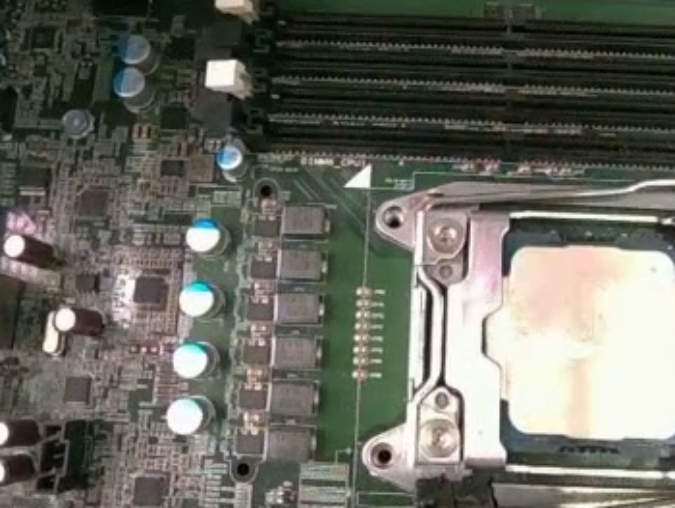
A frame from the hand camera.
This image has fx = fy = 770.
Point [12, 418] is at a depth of 185 millimetres.
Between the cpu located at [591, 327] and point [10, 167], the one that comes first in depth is the cpu located at [591, 327].
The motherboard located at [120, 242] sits 193 millimetres from the camera.
